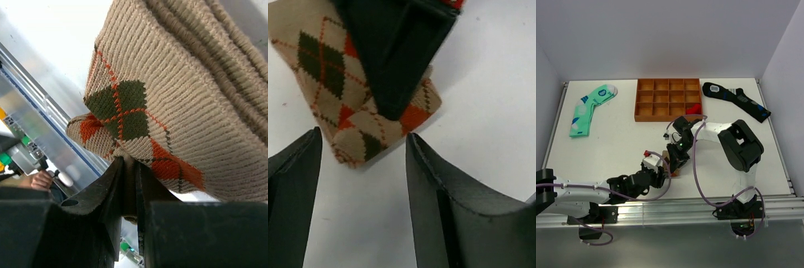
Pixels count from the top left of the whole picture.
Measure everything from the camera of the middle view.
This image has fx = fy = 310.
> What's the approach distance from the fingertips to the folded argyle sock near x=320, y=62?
0.072 meters ahead.
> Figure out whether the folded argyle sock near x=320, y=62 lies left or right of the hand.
Left!
